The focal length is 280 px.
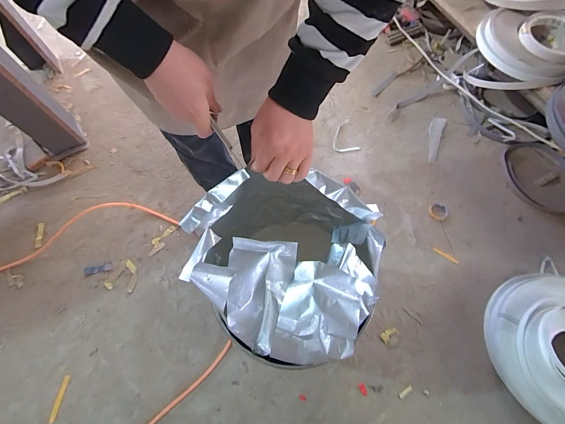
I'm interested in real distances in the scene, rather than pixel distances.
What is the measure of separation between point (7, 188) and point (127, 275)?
1.808ft

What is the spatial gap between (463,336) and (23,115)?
144.1cm

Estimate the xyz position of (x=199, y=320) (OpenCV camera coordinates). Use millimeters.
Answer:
(-240, 314, 820)

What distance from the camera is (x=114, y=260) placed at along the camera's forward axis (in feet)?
2.88

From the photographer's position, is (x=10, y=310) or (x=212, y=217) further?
(x=10, y=310)

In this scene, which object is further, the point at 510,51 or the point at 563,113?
the point at 510,51

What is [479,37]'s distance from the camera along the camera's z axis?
928mm

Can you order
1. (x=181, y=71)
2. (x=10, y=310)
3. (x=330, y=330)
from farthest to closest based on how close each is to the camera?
(x=10, y=310), (x=330, y=330), (x=181, y=71)

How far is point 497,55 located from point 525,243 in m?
0.61

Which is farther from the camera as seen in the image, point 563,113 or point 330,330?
point 563,113

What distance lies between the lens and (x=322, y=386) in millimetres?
766

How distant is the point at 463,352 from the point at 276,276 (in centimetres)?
71.3

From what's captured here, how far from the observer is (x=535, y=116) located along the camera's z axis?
3.167 feet

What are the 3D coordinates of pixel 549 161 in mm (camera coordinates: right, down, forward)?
(928, -177, 982)

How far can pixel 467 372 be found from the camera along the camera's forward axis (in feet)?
2.57

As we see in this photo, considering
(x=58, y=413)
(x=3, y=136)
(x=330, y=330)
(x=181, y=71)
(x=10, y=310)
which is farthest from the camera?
(x=3, y=136)

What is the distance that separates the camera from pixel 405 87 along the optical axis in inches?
43.64

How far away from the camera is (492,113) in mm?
1025

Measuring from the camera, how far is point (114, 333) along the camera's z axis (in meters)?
0.81

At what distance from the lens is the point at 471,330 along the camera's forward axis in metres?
0.82

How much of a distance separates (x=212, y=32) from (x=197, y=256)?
29.6cm

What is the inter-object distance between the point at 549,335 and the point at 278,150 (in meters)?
0.89

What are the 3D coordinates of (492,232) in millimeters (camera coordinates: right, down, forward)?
(685, 65, 922)
